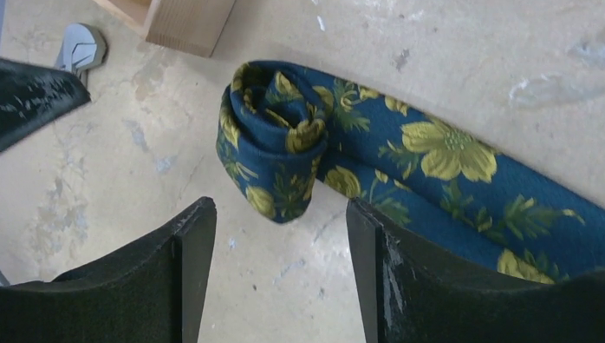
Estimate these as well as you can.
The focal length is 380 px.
How far is point (230, 341) from where the picture was taken in metres? 0.262 m
Tell me the distance from the viewpoint to point (298, 41). (Unit: metres) 0.221 m
How much farther away does point (71, 64) sit than point (340, 311) in metres? 0.103 m
Find which of point (295, 200) and point (178, 27) lies farther from the camera. point (178, 27)
